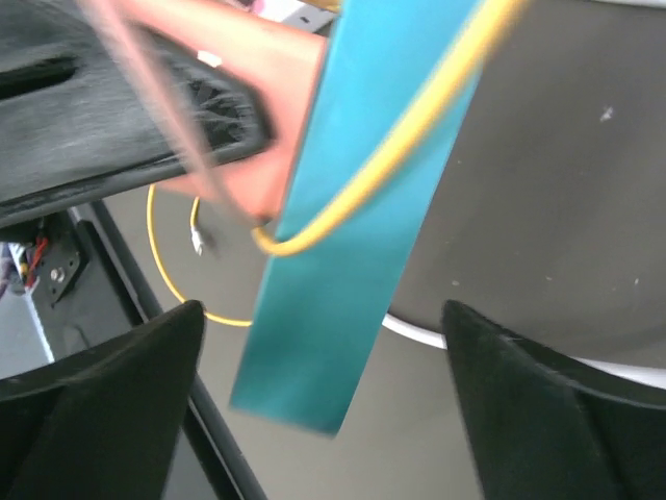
By how much, and which way, is the teal strip near 325,297 off to the side of the gripper (centimeters)?
=> 0.2cm to the right
